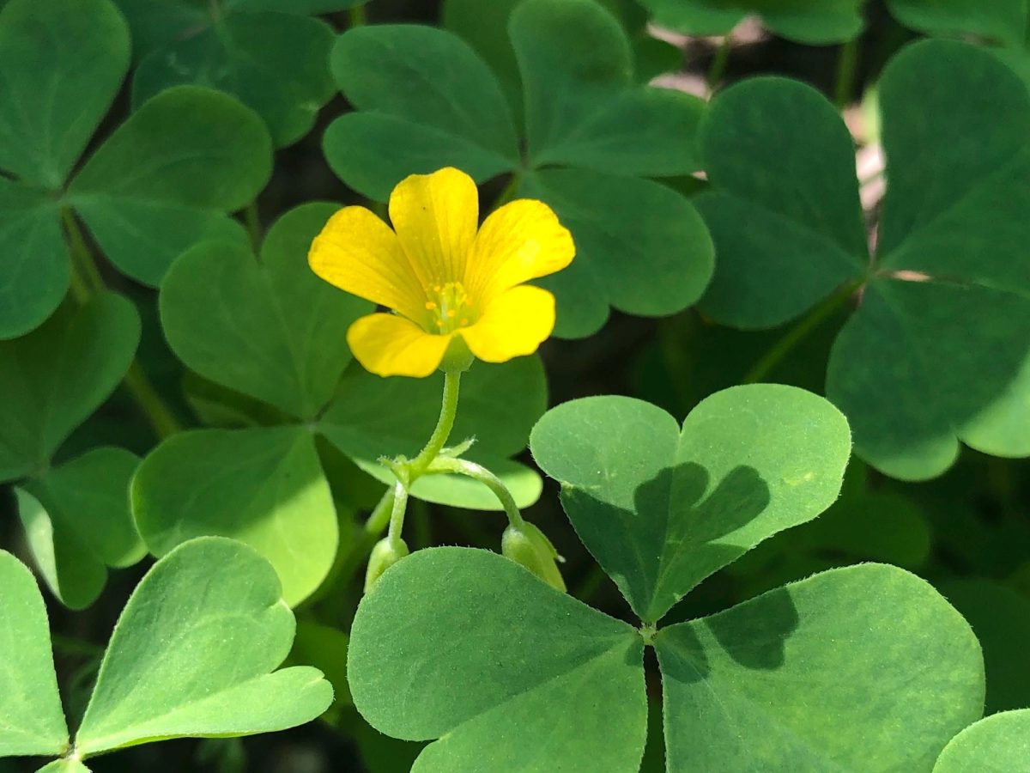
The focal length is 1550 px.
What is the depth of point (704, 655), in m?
0.078
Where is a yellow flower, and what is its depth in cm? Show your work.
Position in the image: (444, 274)
Opposite edges: (320, 276), (570, 262)
Span in pixels = sqrt((570 - 320)**2 + (276 - 262)**2) = 250 px
True span ~ 1.2 cm
Distance = focal length * true span / span in pixels = 1550 * 1.2 / 250 = 7.4 cm
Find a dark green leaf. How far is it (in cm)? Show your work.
Position in the image: (171, 179)
Opposite edges: (97, 240), (253, 112)
Span in pixels = sqrt((253 - 97)**2 + (240 - 112)**2) = 202 px
True span ~ 1.2 cm
Distance = focal length * true span / span in pixels = 1550 * 1.2 / 202 = 9.2 cm
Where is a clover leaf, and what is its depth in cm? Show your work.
Position in the image: (302, 403)
Opposite edges: (169, 344), (540, 480)
Span in pixels = sqrt((540 - 169)**2 + (480 - 344)**2) = 395 px
True span ~ 2.3 cm
Distance = focal length * true span / span in pixels = 1550 * 2.3 / 395 = 9.0 cm
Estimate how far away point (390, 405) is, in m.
0.094
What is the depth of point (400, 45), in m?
0.099
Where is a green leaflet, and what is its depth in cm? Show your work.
Position in the image: (688, 480)
Opposite edges: (565, 505), (849, 449)
Span in pixels = sqrt((849 - 565)**2 + (505 - 449)**2) = 289 px
True span ~ 1.5 cm
Distance = focal length * true span / span in pixels = 1550 * 1.5 / 289 = 8.0 cm
